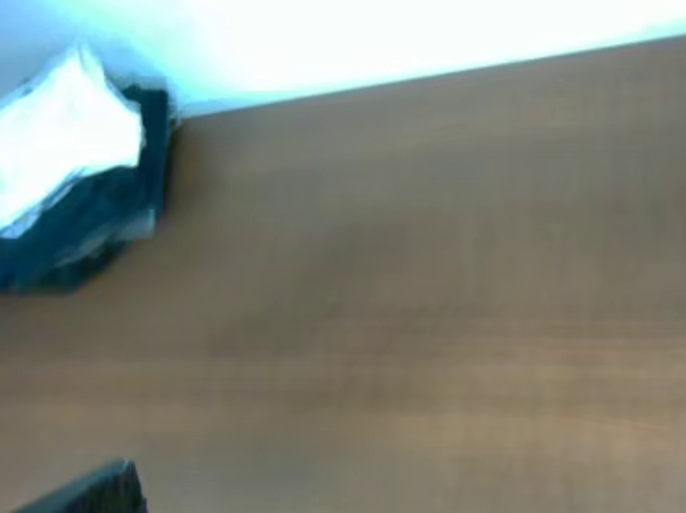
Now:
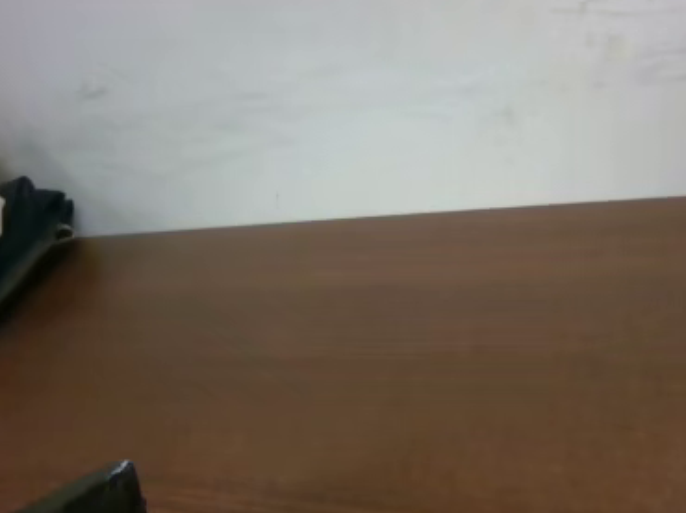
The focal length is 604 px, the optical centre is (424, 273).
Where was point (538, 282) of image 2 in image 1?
[569, 135]
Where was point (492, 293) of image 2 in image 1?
[536, 149]
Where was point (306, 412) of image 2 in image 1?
[426, 258]
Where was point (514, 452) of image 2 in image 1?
[565, 274]
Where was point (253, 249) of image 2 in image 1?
[334, 118]
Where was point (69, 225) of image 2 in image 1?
[175, 113]
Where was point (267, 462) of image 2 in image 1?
[412, 294]
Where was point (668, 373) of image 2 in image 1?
[661, 208]
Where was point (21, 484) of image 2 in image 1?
[261, 325]
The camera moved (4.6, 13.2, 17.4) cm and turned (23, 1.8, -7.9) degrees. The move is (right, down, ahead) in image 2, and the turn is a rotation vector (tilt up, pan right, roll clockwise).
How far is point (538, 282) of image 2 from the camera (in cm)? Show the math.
Same point in image 1: (569, 135)
Lens distortion: small
Corrected for the turn = (569, 135) rotated by (-23, -1.8, 7.9) degrees = (549, 400)
Shift in y = 400 − 282 = 118 px
Pixels from centre = 400 − 273 = 127 px
Depth = (focal length × move down − pixels from centre × move ahead) ÷ shift = (604 × 13.2 − 127 × 17.4) ÷ 118 = (7972.8 − 2209.8) ÷ 118 = 5763 ÷ 118 = 48.8 cm
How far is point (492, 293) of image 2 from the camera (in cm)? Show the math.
Same point in image 1: (536, 149)
Lens distortion: small
Corrected for the turn = (536, 149) rotated by (-23, -1.8, 7.9) degrees = (516, 409)
Shift in y = 409 − 293 = 116 px
Pixels from centre = 409 − 273 = 136 px
Depth = (focal length × move down − pixels from centre × move ahead) ÷ shift = (604 × 13.2 − 136 × 17.4) ÷ 116 = (7972.8 − 2366.4) ÷ 116 = 5606.4 ÷ 116 = 48.3 cm
